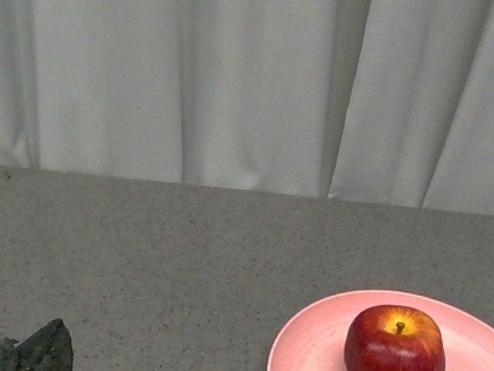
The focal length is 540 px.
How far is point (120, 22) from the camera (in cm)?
65.1
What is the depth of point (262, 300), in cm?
55.2
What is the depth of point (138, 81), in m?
0.692
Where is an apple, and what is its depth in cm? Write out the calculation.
Position in the image: (393, 344)
Edge pixels: (344, 360), (445, 360)
Size in pixels = 445 − 344 = 101 px
True size ≈ 7.4 cm
Depth = focal length × true size / size in pixels = 540 × 7.4 / 101 = 39.6 cm
